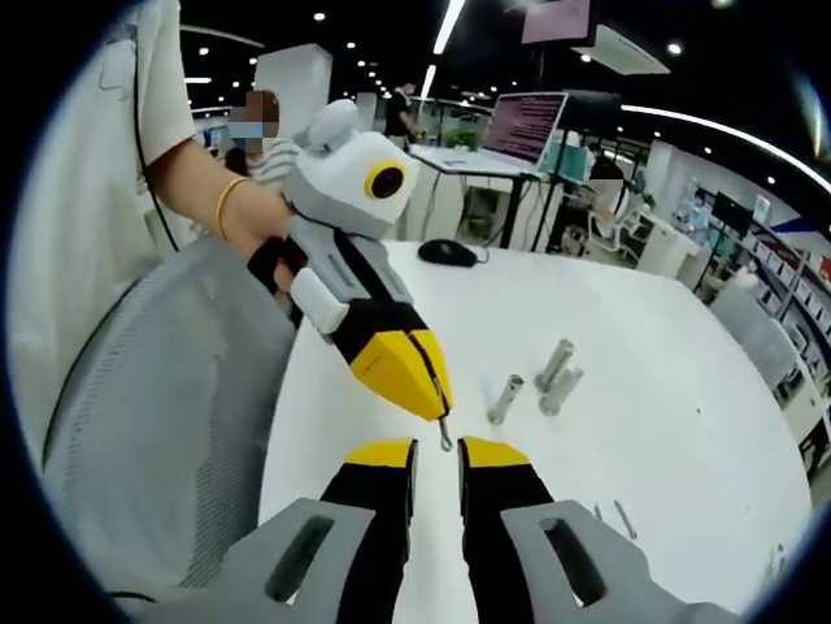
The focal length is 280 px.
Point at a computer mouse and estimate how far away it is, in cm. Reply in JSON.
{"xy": [446, 252], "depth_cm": 49.3}
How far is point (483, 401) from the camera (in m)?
0.277
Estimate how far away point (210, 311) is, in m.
0.210
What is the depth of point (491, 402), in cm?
27.7
